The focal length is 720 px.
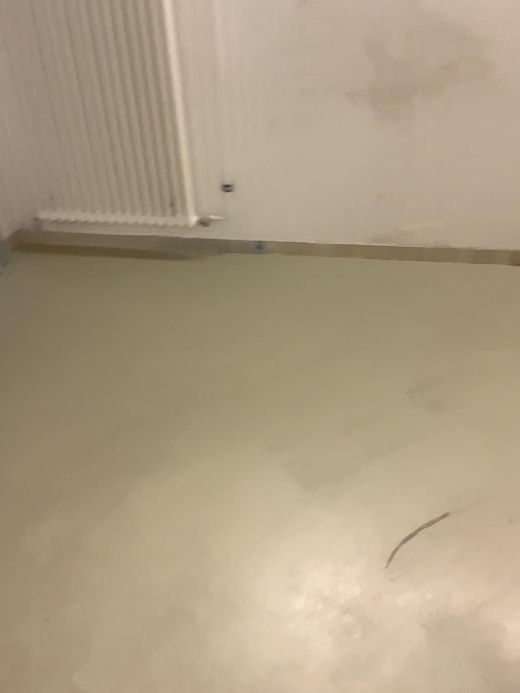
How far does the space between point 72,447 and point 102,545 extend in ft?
1.36

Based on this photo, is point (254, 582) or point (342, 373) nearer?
point (254, 582)

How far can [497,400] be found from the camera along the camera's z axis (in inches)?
90.1

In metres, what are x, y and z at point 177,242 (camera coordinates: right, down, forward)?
(-0.37, -0.47, 3.24)

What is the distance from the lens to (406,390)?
2.36m

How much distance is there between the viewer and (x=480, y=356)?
2.49 metres

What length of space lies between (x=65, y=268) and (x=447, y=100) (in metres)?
1.77

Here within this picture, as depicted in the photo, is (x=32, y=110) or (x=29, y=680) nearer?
(x=29, y=680)

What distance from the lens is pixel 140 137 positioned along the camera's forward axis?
9.65 feet

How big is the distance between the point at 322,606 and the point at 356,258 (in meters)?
1.76

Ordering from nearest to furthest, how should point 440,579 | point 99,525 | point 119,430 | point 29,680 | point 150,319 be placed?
point 29,680 → point 440,579 → point 99,525 → point 119,430 → point 150,319

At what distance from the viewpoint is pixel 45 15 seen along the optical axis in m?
2.70

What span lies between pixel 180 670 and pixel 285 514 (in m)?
0.50

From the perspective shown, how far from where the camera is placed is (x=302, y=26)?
8.63 feet

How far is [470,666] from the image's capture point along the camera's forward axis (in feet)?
5.12

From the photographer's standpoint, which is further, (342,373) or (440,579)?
(342,373)

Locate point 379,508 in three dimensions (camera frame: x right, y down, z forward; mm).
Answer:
(324, 438, 1948)

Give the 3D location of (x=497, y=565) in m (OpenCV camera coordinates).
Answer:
(0.58, 0.54, 1.76)

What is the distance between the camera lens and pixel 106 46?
2733mm

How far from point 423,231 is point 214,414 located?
4.26 feet

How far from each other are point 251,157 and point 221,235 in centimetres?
39

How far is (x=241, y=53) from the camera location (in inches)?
107

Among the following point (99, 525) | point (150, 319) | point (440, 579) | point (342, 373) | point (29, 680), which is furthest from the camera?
point (150, 319)
